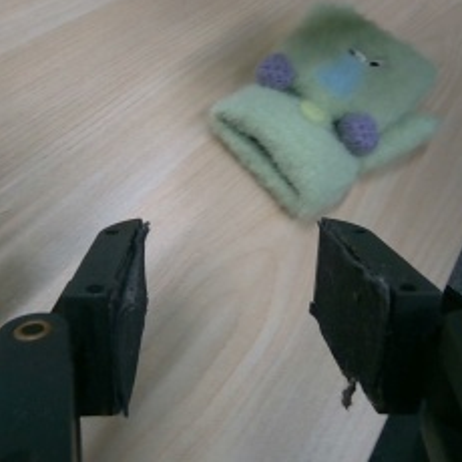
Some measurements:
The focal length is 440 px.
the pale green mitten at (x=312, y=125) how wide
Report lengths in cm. 6.4 cm
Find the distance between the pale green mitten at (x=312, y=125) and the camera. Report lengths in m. 0.166 m
